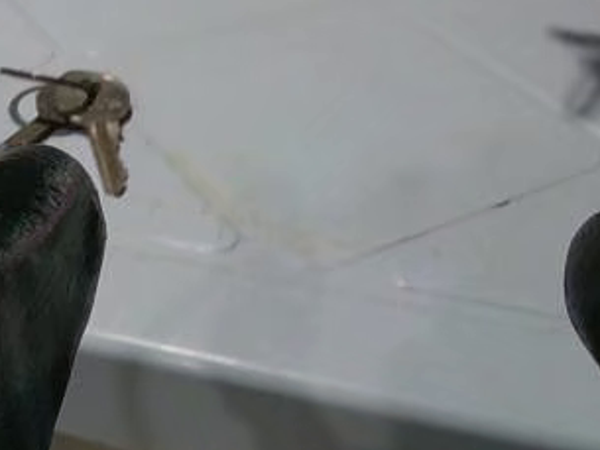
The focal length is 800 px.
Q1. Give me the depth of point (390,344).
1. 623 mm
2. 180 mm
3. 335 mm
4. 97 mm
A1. 2.

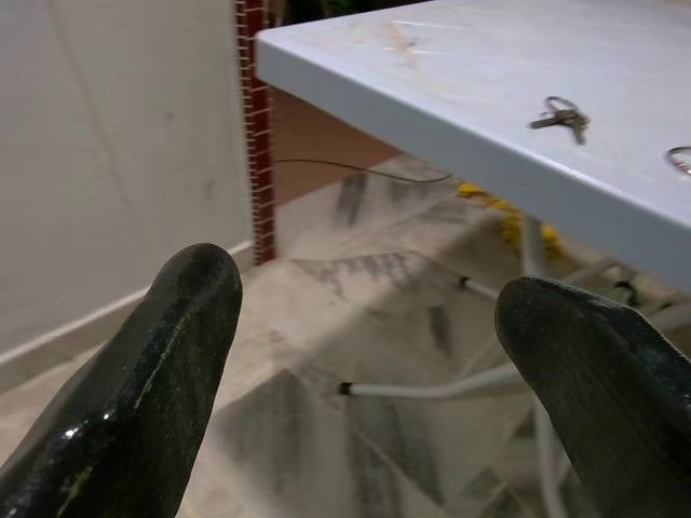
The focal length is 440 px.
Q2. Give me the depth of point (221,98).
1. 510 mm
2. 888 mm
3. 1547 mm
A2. 2.

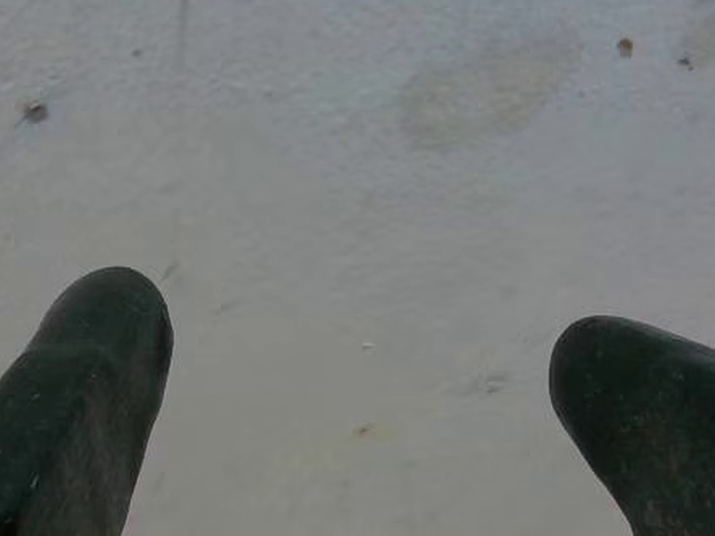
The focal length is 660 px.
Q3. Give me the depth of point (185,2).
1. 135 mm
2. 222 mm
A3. 2.

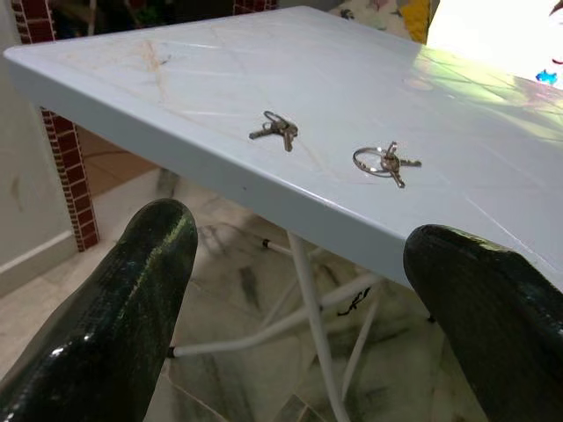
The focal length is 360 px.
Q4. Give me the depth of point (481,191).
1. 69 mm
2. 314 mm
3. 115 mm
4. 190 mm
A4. 2.

